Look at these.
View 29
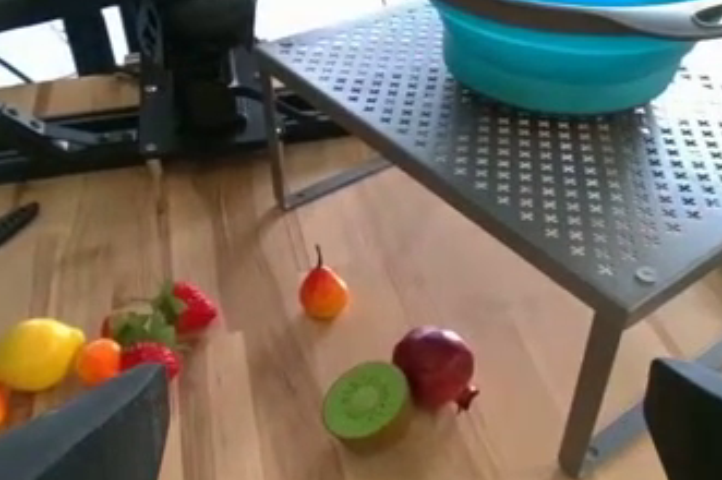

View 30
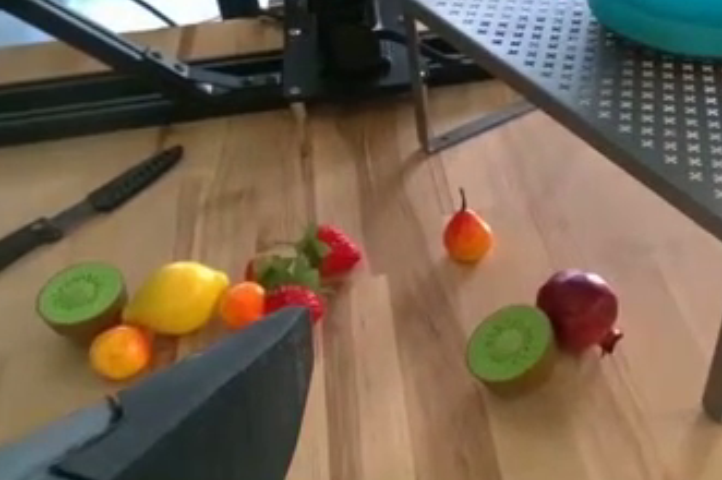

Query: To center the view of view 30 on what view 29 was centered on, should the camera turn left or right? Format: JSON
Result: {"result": "right"}
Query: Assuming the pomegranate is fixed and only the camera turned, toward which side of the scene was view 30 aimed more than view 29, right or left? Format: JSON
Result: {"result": "left"}
